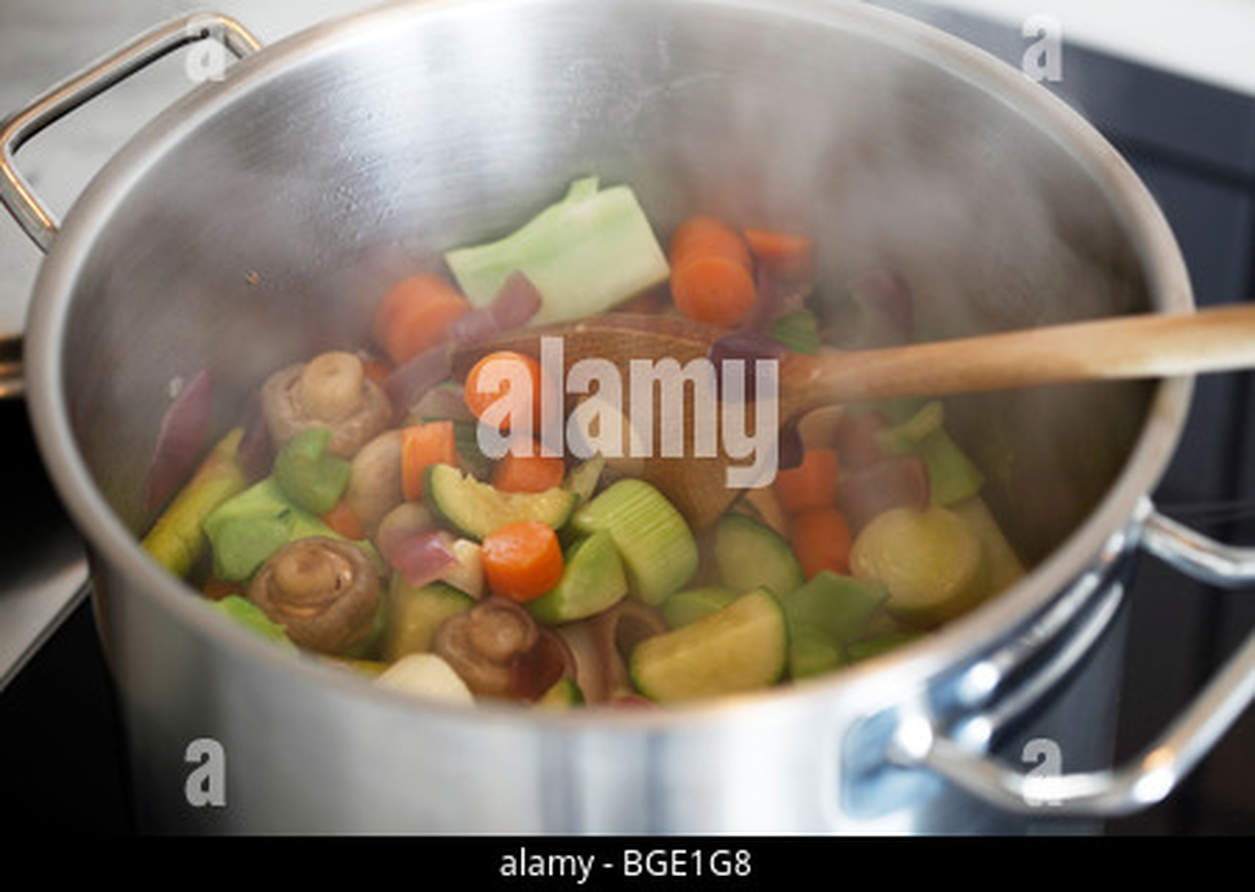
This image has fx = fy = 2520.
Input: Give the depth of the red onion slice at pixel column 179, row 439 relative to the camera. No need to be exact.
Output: Somewhere near 56 cm.
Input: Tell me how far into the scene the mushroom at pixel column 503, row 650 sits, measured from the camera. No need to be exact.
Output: Its depth is about 51 cm.
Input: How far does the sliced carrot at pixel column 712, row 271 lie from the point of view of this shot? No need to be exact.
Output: Maybe 59 cm.
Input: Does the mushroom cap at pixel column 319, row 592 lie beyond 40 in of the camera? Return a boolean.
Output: false
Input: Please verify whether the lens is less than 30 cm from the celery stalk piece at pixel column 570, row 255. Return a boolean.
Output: false
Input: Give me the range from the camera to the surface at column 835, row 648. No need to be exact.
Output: Roughly 52 cm.
